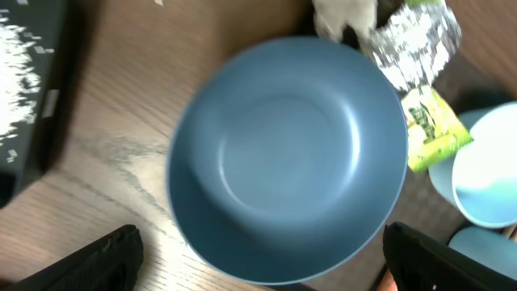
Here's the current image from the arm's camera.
| the yellow-green snack packet at column 439, row 134 lateral displacement from the jaws (millimeters; use signs: + is right) | 160 |
| remaining stroke from the gripper tips to the yellow-green snack packet at column 439, row 134 (millimeters) | 143 |
